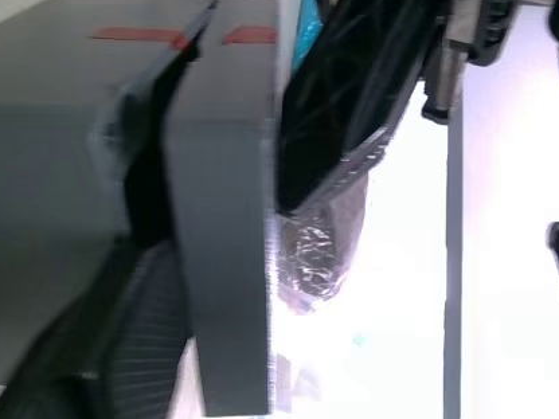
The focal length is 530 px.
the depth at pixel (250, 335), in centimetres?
9.7
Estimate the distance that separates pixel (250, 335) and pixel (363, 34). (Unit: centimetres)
7.3
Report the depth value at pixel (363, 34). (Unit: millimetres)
123
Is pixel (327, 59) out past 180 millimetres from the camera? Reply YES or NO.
NO
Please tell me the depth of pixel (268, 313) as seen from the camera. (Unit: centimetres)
9.4
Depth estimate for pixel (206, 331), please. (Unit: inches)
3.8
